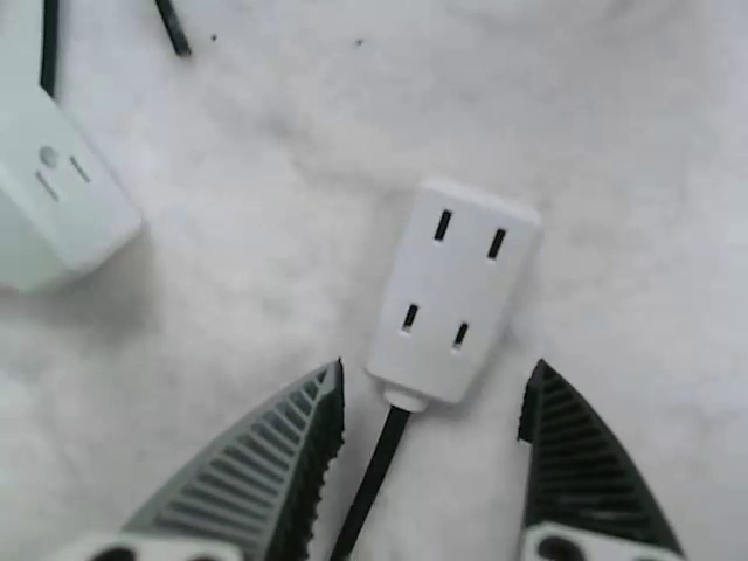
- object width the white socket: 2.8 cm
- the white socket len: 5.1 cm
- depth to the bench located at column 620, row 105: 12.4 cm
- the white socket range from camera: 12.0 cm
